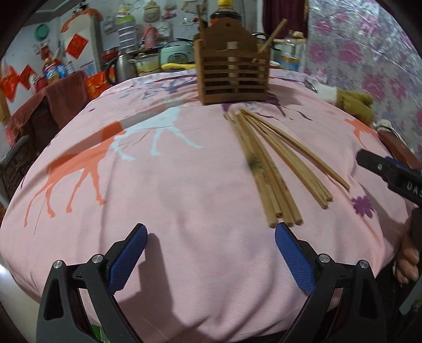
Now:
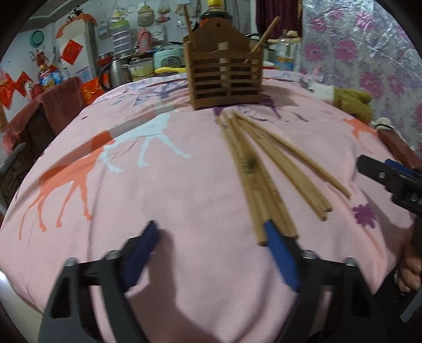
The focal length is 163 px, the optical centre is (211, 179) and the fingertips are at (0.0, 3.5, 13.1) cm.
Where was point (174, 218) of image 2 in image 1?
[188, 202]
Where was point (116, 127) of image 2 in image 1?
[127, 118]
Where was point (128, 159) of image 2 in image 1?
[140, 149]
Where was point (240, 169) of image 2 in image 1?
[249, 160]
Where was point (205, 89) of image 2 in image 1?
[213, 86]
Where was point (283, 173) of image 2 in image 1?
[288, 165]
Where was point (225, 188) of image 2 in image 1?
[236, 176]
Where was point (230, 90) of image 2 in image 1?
[237, 88]
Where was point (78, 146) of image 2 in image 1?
[88, 136]
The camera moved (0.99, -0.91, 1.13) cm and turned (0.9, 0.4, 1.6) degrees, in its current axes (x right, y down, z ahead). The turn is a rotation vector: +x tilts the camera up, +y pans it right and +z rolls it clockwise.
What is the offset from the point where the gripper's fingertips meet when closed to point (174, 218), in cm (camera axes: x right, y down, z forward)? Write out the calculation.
Match in image 1: (188, 202)
Lens distortion: too large to triangulate
Estimated depth ≈ 12.8 cm
Right of the camera ≈ -3.0 cm
Down from the camera ≈ 3.2 cm
Offset = (right, down, depth) − fingertips = (-3.0, 3.2, 12.8) − (0.0, 3.5, 13.1) = (-3.0, -0.3, -0.3) cm
If I closed now, would that point be between the fingertips? maybe
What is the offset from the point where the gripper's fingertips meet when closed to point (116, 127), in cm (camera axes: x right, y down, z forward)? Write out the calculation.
Match in image 1: (127, 118)
Lens distortion: too large to triangulate
Estimated depth ≈ 23.4 cm
Right of the camera ≈ -16.3 cm
Down from the camera ≈ -9.0 cm
Offset = (right, down, depth) − fingertips = (-16.3, -9.0, 23.4) − (0.0, 3.5, 13.1) = (-16.3, -12.5, 10.3) cm
If I closed now, would that point be between the fingertips? no
